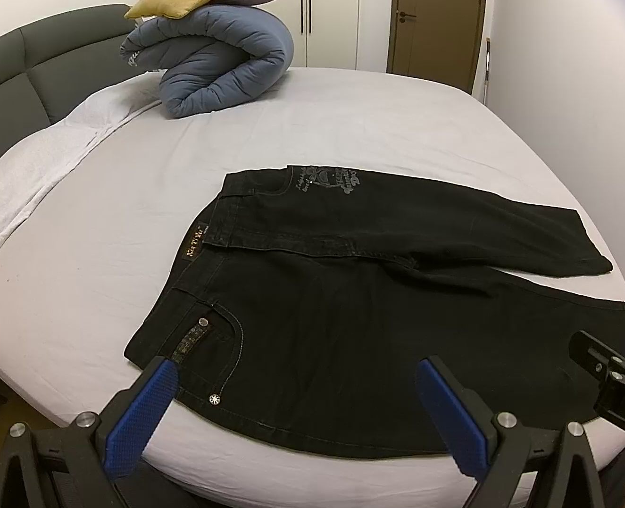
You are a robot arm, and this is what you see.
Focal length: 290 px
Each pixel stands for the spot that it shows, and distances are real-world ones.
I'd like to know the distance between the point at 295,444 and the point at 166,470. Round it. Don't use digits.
fourteen centimetres
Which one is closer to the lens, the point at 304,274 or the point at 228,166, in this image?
the point at 304,274
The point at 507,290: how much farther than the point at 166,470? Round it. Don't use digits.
sixteen centimetres
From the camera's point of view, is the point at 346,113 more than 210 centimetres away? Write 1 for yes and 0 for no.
0
